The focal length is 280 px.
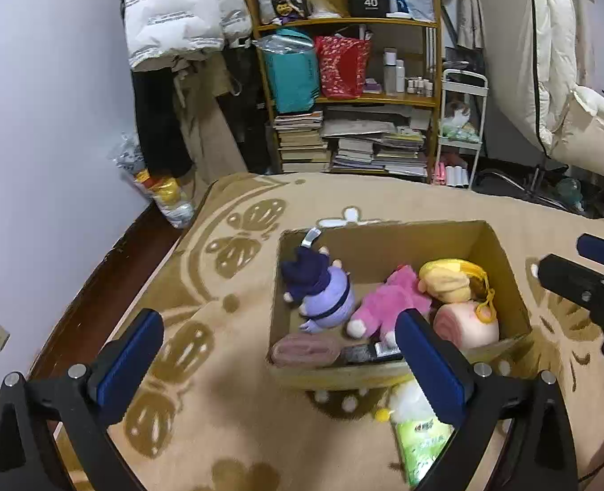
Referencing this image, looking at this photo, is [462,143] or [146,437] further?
[462,143]

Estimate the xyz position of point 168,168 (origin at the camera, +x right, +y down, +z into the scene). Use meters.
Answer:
(-0.524, -0.302, 0.963)

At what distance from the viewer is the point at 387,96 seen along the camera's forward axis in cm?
95.2

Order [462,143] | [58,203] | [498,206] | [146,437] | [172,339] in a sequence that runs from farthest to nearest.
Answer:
1. [462,143]
2. [58,203]
3. [498,206]
4. [172,339]
5. [146,437]

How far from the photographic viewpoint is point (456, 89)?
791 mm

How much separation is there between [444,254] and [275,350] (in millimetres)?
243

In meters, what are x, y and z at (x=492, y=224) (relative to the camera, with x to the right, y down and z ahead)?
(0.360, -0.034, 0.426)

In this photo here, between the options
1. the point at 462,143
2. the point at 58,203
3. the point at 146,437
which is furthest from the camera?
the point at 462,143

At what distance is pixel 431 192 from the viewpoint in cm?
50.4

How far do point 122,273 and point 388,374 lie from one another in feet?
4.000

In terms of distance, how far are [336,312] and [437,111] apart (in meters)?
0.983

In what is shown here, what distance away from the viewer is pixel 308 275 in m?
0.274

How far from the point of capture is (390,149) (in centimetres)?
110.3

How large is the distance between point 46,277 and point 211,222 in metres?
0.797

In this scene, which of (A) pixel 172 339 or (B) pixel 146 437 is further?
(A) pixel 172 339

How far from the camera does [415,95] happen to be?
3.092 feet

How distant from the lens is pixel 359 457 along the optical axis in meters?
0.221

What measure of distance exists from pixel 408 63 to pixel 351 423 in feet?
4.203

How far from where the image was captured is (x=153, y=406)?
26.6 centimetres

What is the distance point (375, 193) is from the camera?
51.5cm

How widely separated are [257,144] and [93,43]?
0.887 metres

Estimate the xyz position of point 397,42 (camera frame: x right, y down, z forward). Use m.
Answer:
(0.439, -0.871, 0.908)
